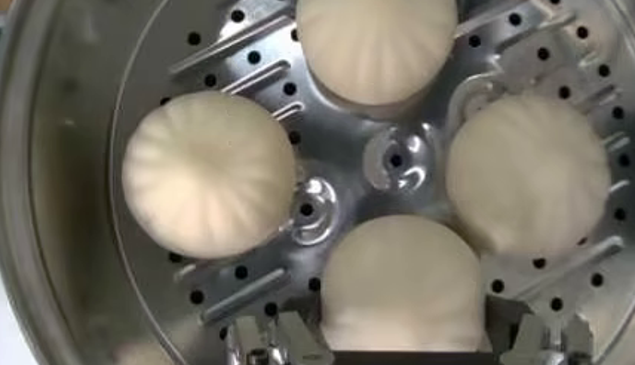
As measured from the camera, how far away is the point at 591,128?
0.206 metres

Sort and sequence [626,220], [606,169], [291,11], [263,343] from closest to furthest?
[263,343] < [606,169] < [626,220] < [291,11]

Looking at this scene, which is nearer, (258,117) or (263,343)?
(263,343)

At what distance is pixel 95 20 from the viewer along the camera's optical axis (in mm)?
221

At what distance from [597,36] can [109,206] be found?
25.4 centimetres

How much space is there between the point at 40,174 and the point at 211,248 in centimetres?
6.8

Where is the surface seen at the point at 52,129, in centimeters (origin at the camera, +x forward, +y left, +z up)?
(20.6, 10.4, 2.1)

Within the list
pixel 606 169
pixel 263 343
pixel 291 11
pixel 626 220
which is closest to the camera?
pixel 263 343

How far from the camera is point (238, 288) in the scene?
244 mm

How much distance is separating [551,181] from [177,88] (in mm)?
187

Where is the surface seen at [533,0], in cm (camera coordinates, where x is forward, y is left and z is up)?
(23.7, -11.0, 9.3)

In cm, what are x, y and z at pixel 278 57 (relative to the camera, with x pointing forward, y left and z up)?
(25.8, 2.0, 6.5)

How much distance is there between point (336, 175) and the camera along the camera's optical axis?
0.807 feet

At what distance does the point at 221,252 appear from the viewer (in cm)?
21.7

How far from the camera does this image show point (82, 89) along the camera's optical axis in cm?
22.8

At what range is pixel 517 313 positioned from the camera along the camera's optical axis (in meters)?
0.189

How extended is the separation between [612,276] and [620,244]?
17mm

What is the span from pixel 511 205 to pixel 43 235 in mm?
183

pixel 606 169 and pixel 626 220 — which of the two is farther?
pixel 626 220

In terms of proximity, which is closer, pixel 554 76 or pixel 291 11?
pixel 554 76

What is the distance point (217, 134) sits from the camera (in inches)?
8.09

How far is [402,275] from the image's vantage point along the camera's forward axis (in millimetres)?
221

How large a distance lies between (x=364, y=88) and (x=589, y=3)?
122 mm
